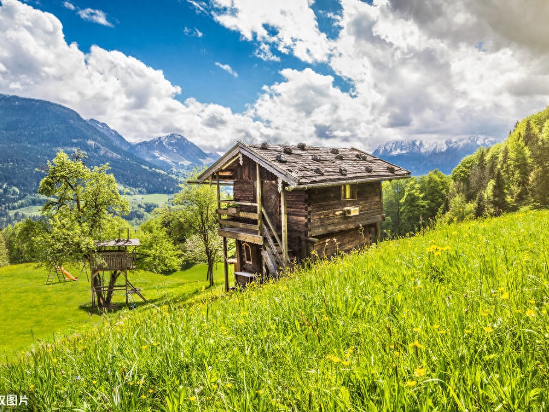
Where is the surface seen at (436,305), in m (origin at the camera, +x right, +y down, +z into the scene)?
(1.50, 0.92, 2.78)

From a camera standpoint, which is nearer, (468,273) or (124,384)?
(124,384)

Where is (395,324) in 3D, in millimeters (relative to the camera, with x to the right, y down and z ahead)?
(1098, 1076, 2744)

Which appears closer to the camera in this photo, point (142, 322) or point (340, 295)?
point (340, 295)

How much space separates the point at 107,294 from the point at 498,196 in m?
61.9

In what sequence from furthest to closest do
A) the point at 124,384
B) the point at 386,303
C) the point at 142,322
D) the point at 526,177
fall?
the point at 526,177, the point at 142,322, the point at 386,303, the point at 124,384

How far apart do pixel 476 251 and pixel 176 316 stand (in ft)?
14.3

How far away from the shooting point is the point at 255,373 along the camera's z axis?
7.95ft

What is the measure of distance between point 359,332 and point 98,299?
99.9 feet

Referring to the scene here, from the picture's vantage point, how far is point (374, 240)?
20.9 metres

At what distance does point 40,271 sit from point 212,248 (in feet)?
91.9

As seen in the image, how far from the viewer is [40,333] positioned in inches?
902

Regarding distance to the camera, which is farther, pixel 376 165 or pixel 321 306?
pixel 376 165

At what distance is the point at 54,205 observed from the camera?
26.3 m

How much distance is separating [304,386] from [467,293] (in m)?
1.88

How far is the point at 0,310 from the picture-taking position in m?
30.2

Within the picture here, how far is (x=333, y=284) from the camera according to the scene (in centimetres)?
447

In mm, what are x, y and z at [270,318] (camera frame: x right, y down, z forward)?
(-46, 1372, 3740)

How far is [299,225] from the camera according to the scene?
1585 cm

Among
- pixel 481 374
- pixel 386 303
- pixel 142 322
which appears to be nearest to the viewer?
pixel 481 374

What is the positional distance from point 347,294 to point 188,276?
5750cm

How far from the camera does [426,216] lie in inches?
2536

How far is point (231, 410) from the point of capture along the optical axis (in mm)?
2039
